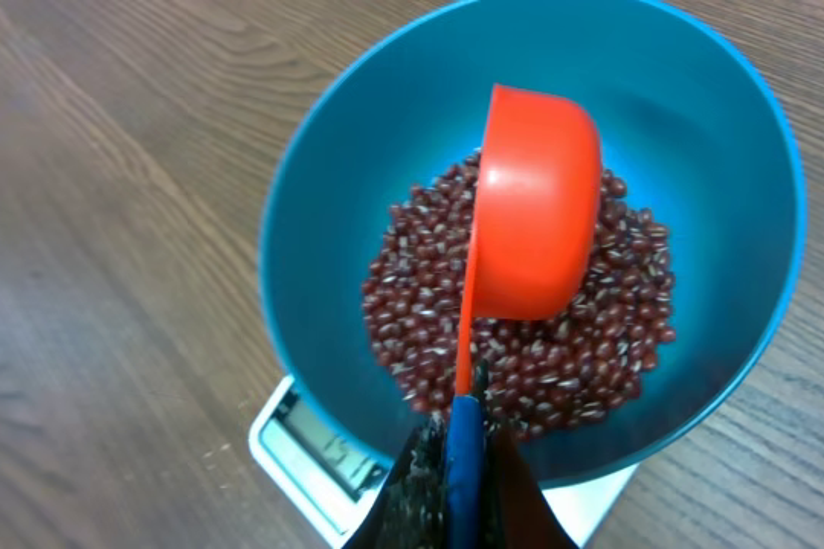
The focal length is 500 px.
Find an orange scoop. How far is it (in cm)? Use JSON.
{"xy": [536, 203], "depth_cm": 11.1}
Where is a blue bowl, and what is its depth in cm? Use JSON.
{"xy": [672, 92], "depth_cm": 17.5}
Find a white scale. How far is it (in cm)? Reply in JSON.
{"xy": [330, 478], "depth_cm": 22.4}
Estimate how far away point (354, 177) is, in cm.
20.6
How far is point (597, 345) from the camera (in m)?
0.176
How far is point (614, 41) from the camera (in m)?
0.179
